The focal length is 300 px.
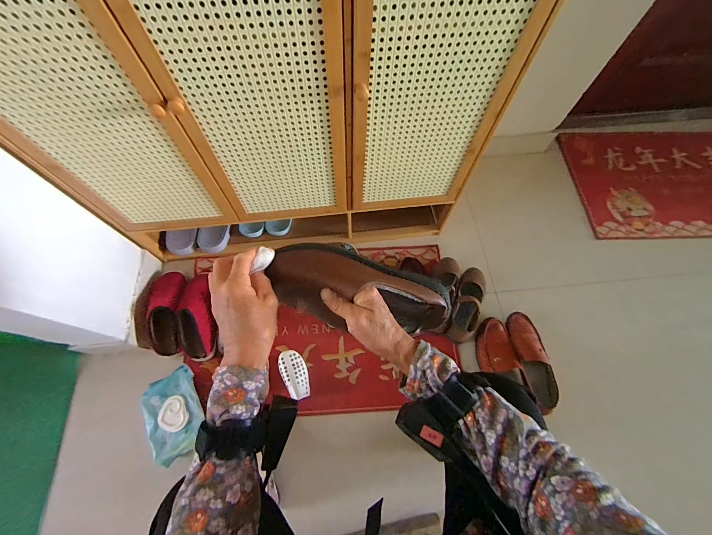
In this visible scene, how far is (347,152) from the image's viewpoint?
0.626 m

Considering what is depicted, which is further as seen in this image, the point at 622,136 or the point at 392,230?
the point at 622,136

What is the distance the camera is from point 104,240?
0.738 meters

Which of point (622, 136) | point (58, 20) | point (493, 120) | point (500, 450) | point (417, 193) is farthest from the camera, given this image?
point (622, 136)

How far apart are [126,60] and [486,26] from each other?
1.685ft

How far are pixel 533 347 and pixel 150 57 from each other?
3.312 feet

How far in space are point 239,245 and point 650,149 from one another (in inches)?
62.16

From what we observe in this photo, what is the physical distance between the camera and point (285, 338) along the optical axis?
871mm

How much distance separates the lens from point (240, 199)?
2.385ft

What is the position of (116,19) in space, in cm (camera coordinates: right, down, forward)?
(-29.7, -30.7, 37.5)

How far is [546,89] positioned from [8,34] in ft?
4.217

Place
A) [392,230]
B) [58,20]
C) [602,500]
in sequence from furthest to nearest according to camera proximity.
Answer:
[392,230]
[58,20]
[602,500]

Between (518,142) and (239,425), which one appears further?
(518,142)

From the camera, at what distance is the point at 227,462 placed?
0.945ft

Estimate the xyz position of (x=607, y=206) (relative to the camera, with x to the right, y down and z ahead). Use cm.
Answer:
(90.2, -21.9, 108.6)

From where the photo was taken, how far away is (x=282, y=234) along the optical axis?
3.240ft

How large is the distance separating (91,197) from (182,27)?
0.470m

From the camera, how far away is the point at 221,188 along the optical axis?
67.8cm

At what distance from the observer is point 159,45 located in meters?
0.409

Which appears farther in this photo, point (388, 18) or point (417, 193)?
point (417, 193)

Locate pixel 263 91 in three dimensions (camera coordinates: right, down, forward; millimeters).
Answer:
(-150, -284, 490)

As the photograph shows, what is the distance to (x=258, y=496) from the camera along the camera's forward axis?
1.015 ft

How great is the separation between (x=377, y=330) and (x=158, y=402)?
71.0cm
